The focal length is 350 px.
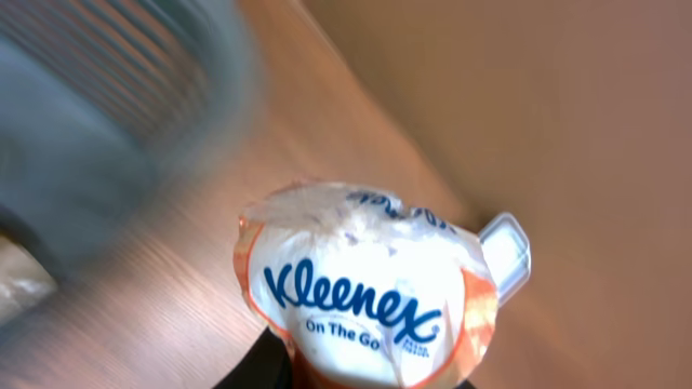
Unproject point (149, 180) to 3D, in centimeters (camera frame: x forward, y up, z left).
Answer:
(40.6, 1.7, 23.0)

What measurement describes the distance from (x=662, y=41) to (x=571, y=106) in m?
0.102

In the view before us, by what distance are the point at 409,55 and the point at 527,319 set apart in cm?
55.0

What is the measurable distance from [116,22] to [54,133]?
0.532 feet

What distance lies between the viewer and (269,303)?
2.41 inches

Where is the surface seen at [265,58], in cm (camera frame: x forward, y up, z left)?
(51.5, 20.1, 12.1)

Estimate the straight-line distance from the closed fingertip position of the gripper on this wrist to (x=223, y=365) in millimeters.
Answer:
386

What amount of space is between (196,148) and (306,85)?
195 mm

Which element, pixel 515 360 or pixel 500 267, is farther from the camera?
pixel 515 360

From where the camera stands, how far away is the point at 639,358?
65.8 centimetres

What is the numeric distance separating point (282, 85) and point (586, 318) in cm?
70.1

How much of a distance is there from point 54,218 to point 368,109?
44.1 centimetres

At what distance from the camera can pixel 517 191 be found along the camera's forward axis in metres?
0.566

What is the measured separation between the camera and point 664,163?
1.330ft

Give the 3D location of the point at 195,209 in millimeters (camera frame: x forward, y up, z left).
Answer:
(428, -16, 186)

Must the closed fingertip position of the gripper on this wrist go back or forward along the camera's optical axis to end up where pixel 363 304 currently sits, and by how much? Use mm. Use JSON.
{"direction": "back", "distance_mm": 41}

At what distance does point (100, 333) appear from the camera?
1.184 ft

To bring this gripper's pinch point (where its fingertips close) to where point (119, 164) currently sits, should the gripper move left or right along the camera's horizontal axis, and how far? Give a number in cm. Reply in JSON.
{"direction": "left", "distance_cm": 24.2}

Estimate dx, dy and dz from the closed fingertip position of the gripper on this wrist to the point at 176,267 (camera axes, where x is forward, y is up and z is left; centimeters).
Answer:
(31.1, -5.0, 19.8)

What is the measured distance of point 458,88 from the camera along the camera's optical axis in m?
0.504

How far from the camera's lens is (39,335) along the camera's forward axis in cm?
33.8

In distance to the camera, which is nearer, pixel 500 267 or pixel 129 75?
pixel 129 75

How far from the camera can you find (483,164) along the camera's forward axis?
1.875 ft

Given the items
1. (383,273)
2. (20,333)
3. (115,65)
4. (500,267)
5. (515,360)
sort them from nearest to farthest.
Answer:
(383,273) → (20,333) → (115,65) → (500,267) → (515,360)

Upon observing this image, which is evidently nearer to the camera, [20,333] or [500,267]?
[20,333]

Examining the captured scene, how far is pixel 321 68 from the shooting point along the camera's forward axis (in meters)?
0.561

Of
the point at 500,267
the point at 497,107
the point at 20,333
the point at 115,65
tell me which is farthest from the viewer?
the point at 500,267
